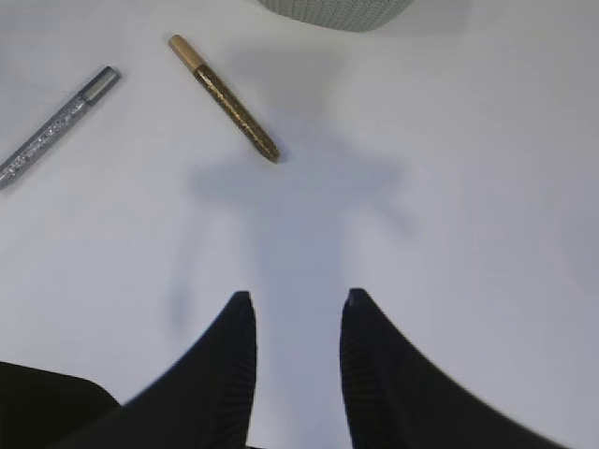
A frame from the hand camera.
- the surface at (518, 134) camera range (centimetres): 41.1
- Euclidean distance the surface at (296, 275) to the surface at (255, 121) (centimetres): 13.0
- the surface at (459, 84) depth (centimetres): 40.9
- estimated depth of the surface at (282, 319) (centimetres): 36.6
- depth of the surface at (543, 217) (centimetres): 40.4
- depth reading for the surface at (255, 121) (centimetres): 37.4
